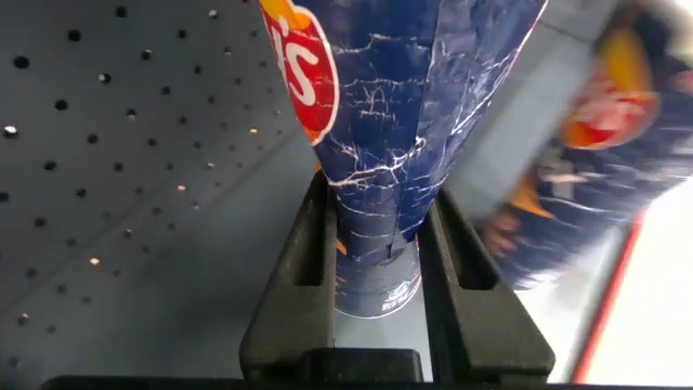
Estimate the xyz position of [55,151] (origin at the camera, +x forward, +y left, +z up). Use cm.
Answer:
(18.0, 15.0, 2.5)

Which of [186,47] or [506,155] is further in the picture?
[506,155]

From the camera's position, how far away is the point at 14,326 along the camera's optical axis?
0.21 m

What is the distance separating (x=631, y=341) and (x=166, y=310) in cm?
32.8

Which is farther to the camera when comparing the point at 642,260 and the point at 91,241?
the point at 642,260

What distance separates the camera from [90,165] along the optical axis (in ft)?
0.65

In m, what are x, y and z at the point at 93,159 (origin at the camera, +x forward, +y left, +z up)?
(0.199, 0.144, 0.023)

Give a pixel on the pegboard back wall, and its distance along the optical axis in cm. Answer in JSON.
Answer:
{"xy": [108, 130], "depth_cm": 19.7}

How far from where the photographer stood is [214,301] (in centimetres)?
25.4

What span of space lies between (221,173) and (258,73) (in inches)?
3.38

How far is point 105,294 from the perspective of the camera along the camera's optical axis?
251 millimetres

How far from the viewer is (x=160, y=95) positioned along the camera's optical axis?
21.2cm

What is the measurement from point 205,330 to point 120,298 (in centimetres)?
7.0

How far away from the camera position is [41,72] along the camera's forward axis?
6.26 inches

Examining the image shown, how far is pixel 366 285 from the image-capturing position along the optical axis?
0.12m

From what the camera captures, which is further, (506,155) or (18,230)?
(506,155)

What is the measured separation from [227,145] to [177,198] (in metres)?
0.06

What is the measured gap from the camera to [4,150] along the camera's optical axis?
16.3cm
